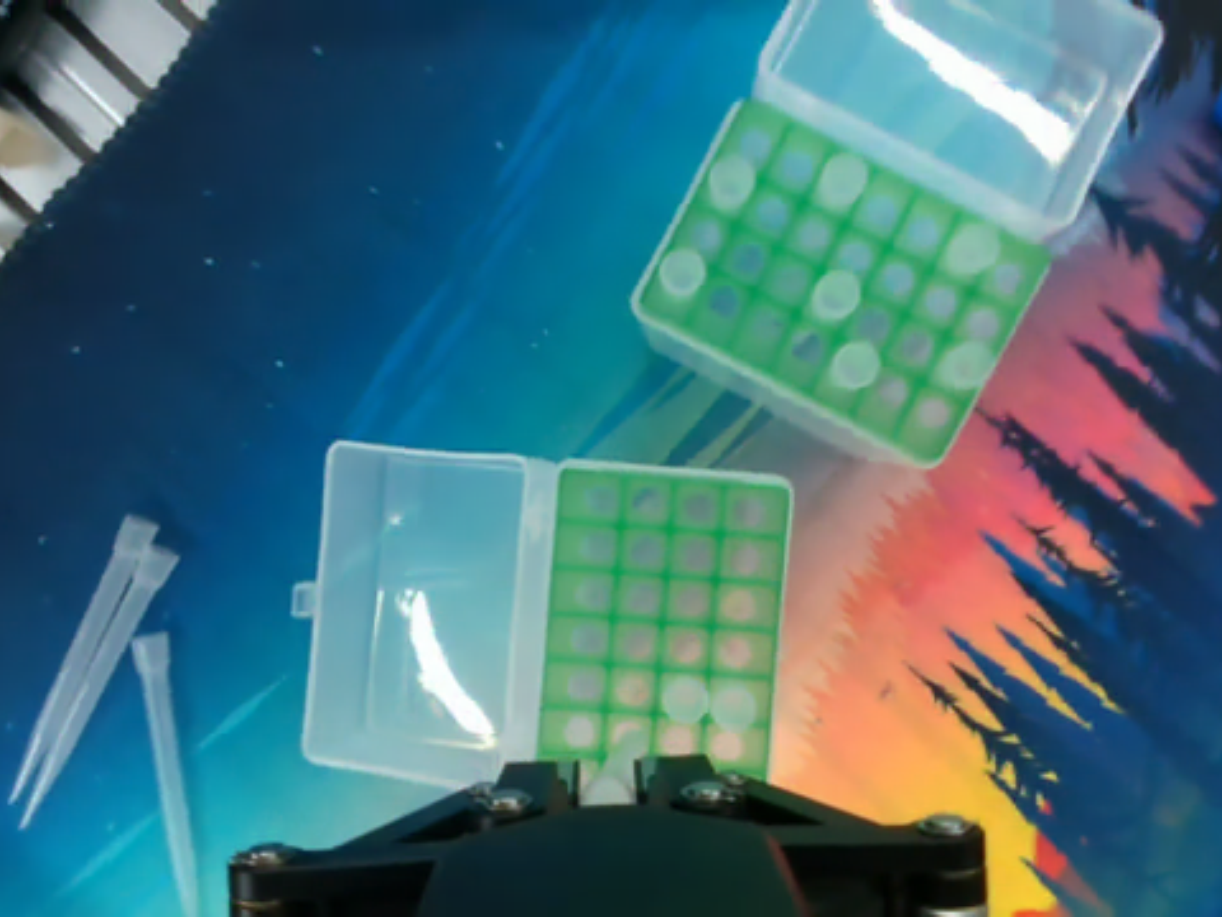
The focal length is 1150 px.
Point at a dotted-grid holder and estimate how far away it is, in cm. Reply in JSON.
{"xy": [849, 289], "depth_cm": 39.7}
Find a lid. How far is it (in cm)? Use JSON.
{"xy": [423, 599], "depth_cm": 54.7}
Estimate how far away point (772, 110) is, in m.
0.405
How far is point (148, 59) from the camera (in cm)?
55.0
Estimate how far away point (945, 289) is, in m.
0.405
